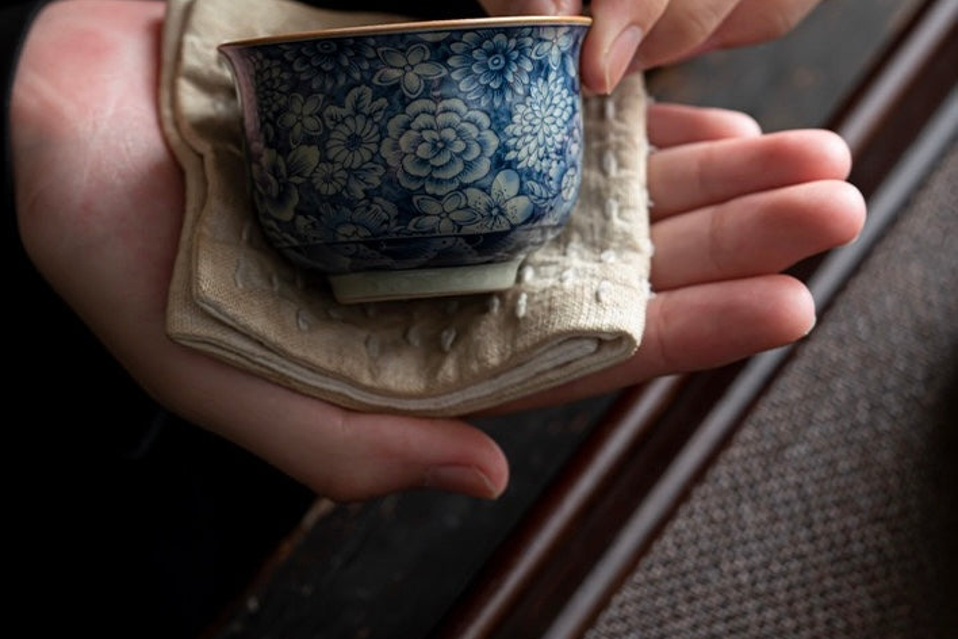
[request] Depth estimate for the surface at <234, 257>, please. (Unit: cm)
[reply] 38.6 centimetres
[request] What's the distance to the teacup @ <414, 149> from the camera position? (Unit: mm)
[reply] 362 millimetres
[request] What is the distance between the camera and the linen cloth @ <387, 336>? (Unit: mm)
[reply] 393 millimetres
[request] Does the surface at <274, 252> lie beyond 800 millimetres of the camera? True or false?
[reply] false
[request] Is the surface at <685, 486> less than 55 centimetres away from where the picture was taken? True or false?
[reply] true
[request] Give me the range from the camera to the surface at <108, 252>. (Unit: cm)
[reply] 40.2 centimetres
